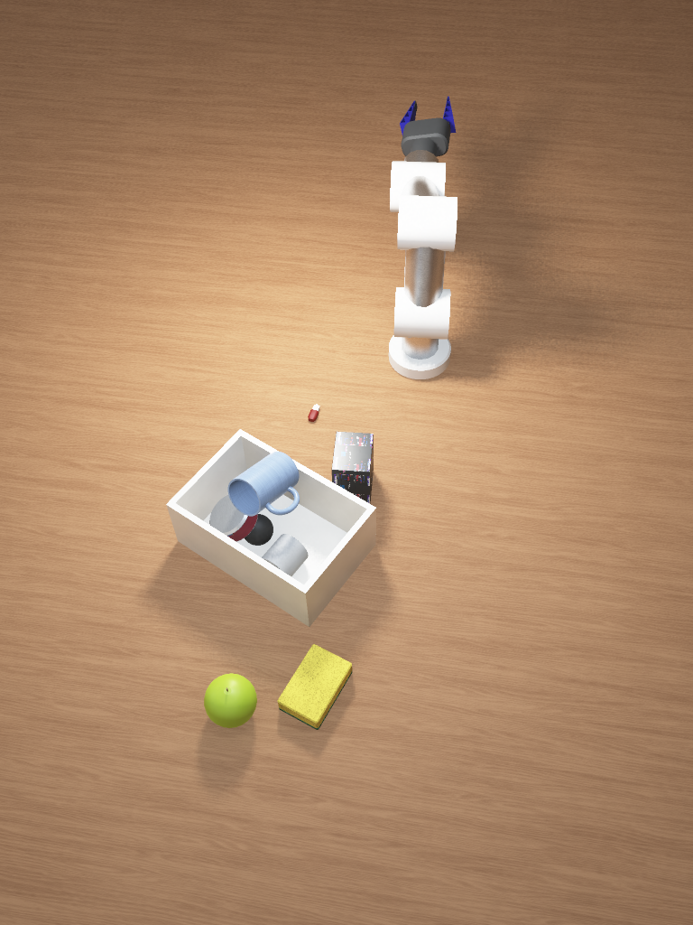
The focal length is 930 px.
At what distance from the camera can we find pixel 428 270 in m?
1.753

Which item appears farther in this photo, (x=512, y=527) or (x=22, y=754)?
(x=512, y=527)

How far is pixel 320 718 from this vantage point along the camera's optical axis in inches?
57.58

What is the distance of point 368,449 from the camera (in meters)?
1.663

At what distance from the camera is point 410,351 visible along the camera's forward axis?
1.890m

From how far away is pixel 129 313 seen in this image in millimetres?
2045

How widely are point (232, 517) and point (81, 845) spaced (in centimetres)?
56.5

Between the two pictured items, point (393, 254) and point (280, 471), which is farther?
point (393, 254)

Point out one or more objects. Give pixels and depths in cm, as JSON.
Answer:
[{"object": "mug", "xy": [265, 484], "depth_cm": 157.6}, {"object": "ball", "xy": [261, 531], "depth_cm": 164.1}]

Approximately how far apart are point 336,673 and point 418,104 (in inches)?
64.71

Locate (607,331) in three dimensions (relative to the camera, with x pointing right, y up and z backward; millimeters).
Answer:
(556, 277, -1980)

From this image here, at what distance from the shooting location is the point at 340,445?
166.9cm

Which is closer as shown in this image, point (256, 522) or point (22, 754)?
point (22, 754)

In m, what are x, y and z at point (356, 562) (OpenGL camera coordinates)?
(0.018, -0.175, -1.636)

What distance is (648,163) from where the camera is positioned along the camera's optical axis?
231.6 cm

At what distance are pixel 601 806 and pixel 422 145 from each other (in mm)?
1286

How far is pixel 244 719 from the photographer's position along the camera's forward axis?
57.03 inches

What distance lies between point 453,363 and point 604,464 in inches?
14.86
